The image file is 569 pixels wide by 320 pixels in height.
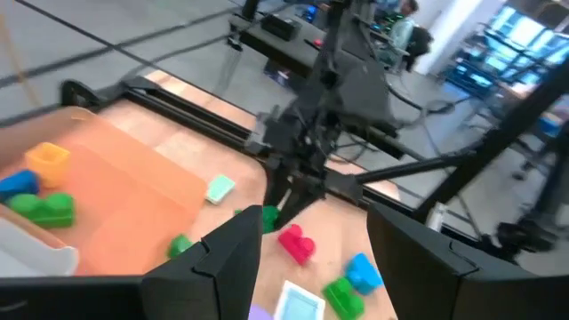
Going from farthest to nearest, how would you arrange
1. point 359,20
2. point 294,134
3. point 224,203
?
1. point 224,203
2. point 359,20
3. point 294,134

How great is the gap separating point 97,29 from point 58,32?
1.058ft

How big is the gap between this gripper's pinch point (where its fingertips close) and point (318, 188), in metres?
0.259

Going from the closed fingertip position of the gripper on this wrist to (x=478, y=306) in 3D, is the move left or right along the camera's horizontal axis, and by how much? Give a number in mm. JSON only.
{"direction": "right", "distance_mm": 25}

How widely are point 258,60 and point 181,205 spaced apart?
11.074 feet

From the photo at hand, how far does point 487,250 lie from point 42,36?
288.3cm

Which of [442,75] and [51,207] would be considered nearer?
[51,207]

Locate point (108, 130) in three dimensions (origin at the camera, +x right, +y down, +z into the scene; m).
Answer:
(-0.283, -0.052, 0.453)

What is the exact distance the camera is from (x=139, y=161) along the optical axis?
45.7cm

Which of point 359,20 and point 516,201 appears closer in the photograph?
point 359,20

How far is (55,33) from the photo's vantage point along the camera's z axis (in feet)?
7.065

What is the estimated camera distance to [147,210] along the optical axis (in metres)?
0.439

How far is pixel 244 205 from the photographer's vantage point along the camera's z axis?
1.746ft

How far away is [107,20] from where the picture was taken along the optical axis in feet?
8.643

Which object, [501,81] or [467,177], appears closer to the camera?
[467,177]

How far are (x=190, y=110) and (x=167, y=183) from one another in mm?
257

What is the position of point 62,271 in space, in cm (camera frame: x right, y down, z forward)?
(-23.1, 11.2, 29.3)

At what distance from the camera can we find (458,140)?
422.0 cm

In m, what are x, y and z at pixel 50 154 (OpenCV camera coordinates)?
(-0.318, -0.012, 0.382)

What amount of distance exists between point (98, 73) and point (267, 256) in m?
2.167

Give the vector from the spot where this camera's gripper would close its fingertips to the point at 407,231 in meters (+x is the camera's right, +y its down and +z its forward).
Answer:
(0.023, 0.000, -0.031)

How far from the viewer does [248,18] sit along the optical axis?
0.951 m

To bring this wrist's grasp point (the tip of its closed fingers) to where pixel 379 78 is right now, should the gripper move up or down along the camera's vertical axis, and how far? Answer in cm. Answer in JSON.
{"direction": "up", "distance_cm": 11.7}

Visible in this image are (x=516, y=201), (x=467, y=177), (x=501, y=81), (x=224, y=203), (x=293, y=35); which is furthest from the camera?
(x=501, y=81)

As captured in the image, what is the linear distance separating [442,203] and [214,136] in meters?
0.525

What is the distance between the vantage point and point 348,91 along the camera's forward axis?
1.058ft

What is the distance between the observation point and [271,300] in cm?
41.4
